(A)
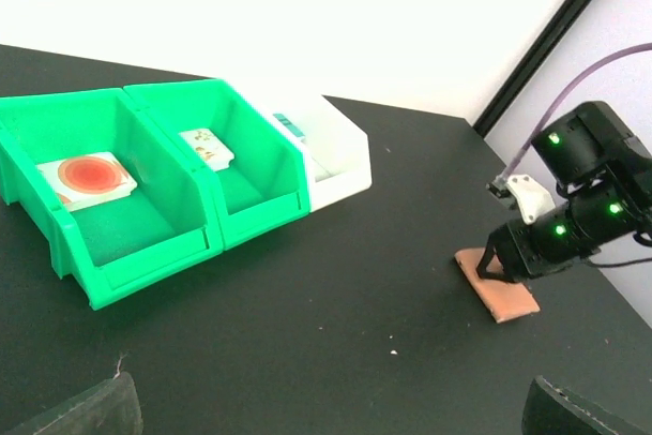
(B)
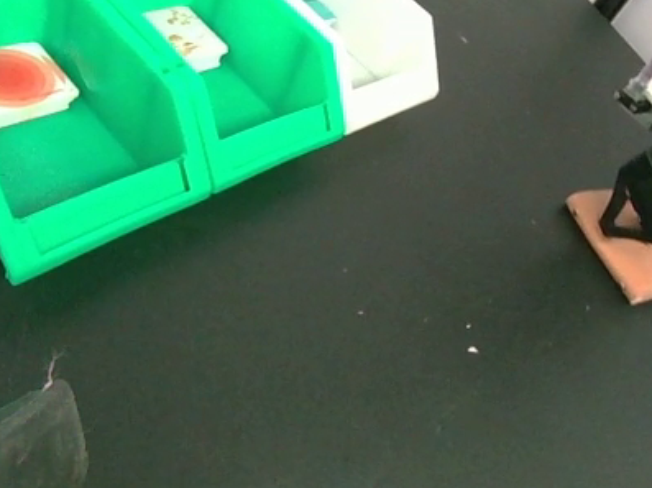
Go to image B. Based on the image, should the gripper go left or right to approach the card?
Left
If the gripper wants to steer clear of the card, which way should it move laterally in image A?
Right
